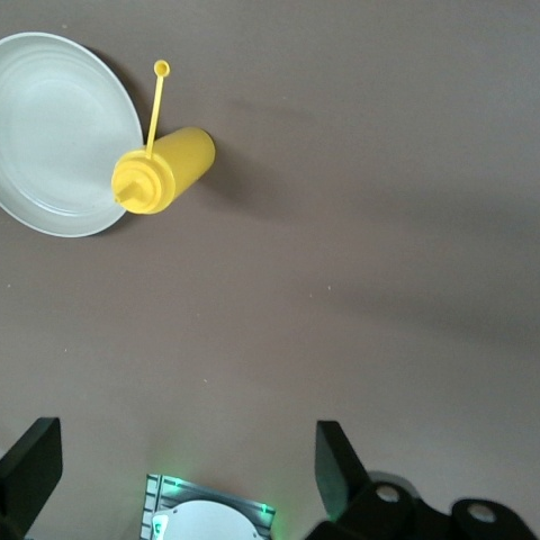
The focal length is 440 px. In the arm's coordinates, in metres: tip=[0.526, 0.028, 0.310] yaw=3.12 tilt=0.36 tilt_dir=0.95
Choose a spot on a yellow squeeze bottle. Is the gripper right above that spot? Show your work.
Yellow squeeze bottle: pixel (154, 173)
Spot straight below the gripper: (270, 209)
Error right in the picture: about -0.065 m
Error up in the picture: about 0.063 m
Picture right, in the arm's axes = (cos(yaw), sin(yaw)) = (cos(3.12), sin(3.12)) = (-1.000, 0.022)
Picture up, in the arm's axes = (-sin(yaw), cos(yaw)) = (-0.022, -1.000)
Move = error right * picture right + error up * picture up = -0.065 * (-1.000, 0.022) + 0.063 * (-0.022, -1.000) = (0.064, -0.064) m
New position = tip + move = (0.526, 0.028) + (0.064, -0.064) = (0.590, -0.036) m
Length of the move = sqrt(0.064^2 + (-0.064)^2) = 0.091 m
Lined up (within 0.02 m)? 0.091 >= 0.02, so no
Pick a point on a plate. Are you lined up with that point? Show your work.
Plate: pixel (50, 118)
Spot straight below the gripper: (270, 209)
Error right in the picture: about -0.227 m
Error up in the picture: about 0.087 m
Picture right, in the arm's axes = (cos(yaw), sin(yaw)) = (cos(3.12), sin(3.12)) = (-1.000, 0.022)
Picture up, in the arm's axes = (-sin(yaw), cos(yaw)) = (-0.022, -1.000)
Move = error right * picture right + error up * picture up = -0.227 * (-1.000, 0.022) + 0.087 * (-0.022, -1.000) = (0.225, -0.092) m
New position = tip + move = (0.526, 0.028) + (0.225, -0.092) = (0.751, -0.064) m
Length of the move = sqrt(0.225^2 + (-0.092)^2) = 0.243 m
Lined up (within 0.02 m)? 0.243 >= 0.02, so no
